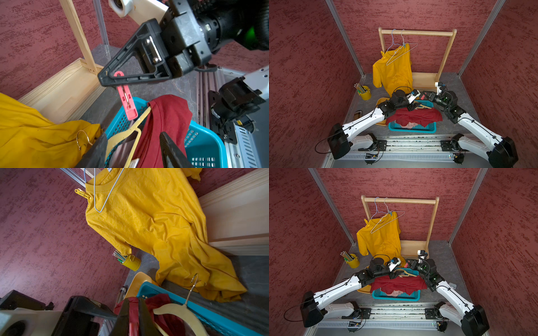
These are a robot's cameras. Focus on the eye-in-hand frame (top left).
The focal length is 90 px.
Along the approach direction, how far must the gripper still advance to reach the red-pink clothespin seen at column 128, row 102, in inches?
1.1 in

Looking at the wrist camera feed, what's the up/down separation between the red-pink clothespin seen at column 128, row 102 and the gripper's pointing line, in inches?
Up by 0.8 in

